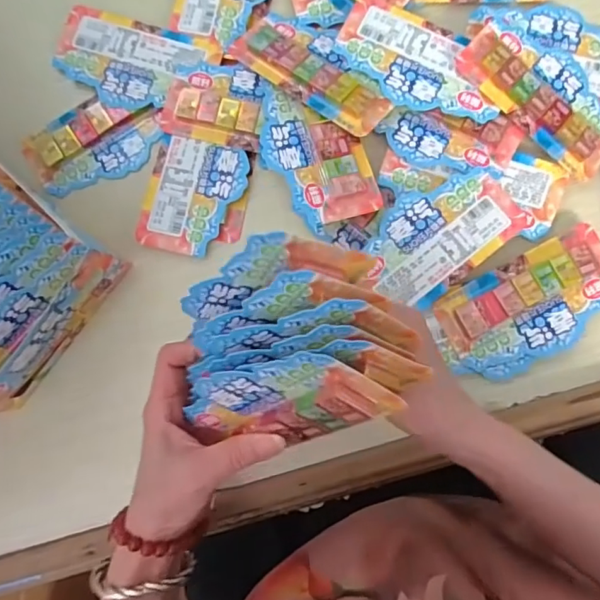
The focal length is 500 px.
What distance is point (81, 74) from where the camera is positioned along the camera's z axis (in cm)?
42.8

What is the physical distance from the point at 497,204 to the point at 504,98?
0.087 metres

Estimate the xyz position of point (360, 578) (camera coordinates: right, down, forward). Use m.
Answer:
(0.033, 0.148, 0.277)

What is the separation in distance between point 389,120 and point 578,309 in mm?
217

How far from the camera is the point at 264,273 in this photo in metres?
0.254

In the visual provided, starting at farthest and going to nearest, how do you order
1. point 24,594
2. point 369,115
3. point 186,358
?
point 24,594
point 369,115
point 186,358

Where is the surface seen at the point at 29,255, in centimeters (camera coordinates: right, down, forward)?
(-20.3, -3.5, 37.5)

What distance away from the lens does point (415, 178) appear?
41.1 centimetres

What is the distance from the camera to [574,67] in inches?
15.86

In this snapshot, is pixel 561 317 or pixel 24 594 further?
pixel 24 594

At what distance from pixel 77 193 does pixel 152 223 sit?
75 mm

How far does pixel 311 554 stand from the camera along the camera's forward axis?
29.7 cm

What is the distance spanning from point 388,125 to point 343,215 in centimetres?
9.3

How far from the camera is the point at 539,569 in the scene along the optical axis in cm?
30.4

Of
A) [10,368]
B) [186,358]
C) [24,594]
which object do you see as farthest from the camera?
[24,594]

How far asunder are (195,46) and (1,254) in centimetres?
23.5

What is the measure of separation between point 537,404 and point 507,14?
329 mm

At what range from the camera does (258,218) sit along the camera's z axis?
42.5cm

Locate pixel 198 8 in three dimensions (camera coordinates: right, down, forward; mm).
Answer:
(-90, -259, 426)

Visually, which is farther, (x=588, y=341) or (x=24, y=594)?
(x=24, y=594)

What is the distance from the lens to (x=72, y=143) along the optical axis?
1.403 ft

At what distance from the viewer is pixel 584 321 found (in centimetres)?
39.5

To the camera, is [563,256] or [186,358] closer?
[186,358]
